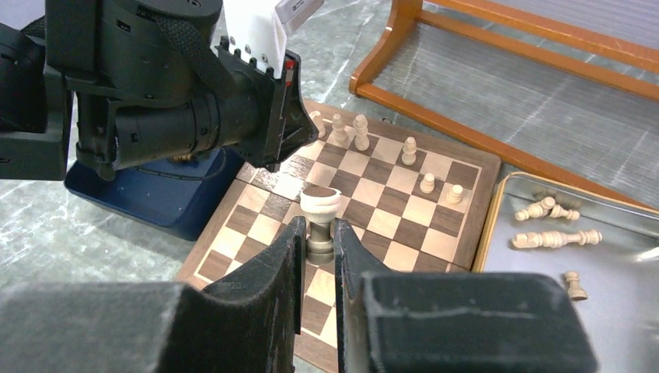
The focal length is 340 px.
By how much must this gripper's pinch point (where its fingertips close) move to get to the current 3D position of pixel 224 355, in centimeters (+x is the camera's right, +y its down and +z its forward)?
(-1.0, 0.6, -10.1)

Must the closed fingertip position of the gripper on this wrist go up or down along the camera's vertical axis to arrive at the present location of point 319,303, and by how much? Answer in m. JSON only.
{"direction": "down", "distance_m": 0.102}

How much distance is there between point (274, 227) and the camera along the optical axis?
0.387 meters

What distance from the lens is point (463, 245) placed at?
13.87 inches

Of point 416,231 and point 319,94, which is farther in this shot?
point 319,94

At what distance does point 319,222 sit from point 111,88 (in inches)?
5.22

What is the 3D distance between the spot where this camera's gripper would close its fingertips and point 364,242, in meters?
0.225

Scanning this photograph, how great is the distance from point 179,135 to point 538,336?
0.740ft

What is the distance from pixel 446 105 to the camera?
463 millimetres

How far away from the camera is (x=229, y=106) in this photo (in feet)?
0.785

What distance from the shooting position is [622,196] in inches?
14.12

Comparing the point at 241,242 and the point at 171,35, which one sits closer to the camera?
the point at 171,35

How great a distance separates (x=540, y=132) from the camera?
428 millimetres

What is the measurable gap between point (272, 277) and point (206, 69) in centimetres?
14.7

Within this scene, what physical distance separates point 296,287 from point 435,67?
0.467 meters

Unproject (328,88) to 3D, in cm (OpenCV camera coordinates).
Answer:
(-1.1, -14.4, 50.5)

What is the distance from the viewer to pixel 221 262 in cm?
37.6

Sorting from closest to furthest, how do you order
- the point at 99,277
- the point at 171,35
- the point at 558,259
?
the point at 171,35, the point at 558,259, the point at 99,277

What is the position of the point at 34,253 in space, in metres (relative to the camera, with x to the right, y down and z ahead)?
(-0.397, 0.091, 0.440)

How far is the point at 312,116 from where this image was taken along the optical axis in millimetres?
407

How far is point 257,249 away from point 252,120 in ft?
0.558

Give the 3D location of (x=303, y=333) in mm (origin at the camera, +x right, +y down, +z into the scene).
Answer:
(-32, 147, 333)

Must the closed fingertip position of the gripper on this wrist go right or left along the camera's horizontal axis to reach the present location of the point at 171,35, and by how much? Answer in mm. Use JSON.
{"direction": "left", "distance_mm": 71}

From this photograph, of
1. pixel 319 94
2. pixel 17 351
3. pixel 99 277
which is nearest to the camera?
pixel 17 351

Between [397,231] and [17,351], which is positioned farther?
[397,231]

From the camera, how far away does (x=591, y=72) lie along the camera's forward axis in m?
0.447

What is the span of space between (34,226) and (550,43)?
2.535ft
